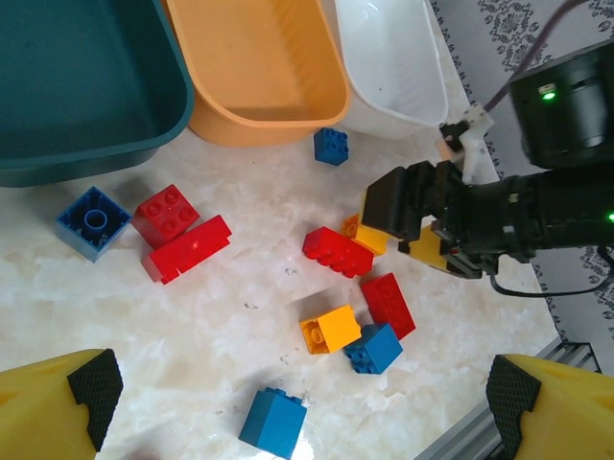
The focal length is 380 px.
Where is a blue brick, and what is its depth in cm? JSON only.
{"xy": [273, 421], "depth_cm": 27.7}
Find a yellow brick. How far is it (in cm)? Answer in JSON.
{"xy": [331, 330], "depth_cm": 32.5}
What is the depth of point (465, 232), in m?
0.29
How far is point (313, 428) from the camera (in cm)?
32.6
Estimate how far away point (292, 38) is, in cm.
41.0
